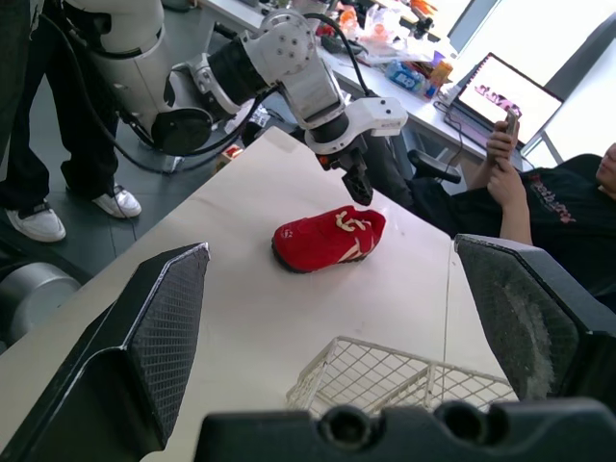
Operator: What is the Euclidean distance between the surface at (145, 267) and the open laptop near (505, 89)? Use millimetres.
Robot: 1749 mm
Operator: Give the depth of the open laptop near (505, 89) relative to the camera. Use millimetres.
Robot: 1505 mm
Operator: Calculate the distance from the surface at (181, 234) to the surface at (145, 273). Use millimetres.
Robot: 358 mm
Operator: Would you say the surface at (174, 97) sits under 100 mm away from the camera?
Robot: no
